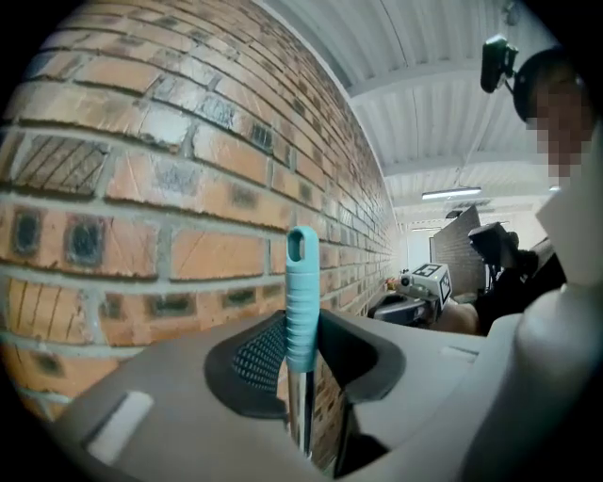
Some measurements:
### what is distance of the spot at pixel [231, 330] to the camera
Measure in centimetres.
7.1 centimetres.

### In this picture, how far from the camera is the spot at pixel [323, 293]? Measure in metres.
0.319 metres.

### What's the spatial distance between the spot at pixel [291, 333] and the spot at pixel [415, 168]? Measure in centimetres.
286.2 centimetres.

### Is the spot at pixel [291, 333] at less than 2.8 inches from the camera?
No.

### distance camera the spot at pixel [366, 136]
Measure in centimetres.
111.4 centimetres.

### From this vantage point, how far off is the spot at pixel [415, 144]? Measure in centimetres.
148.9 centimetres.

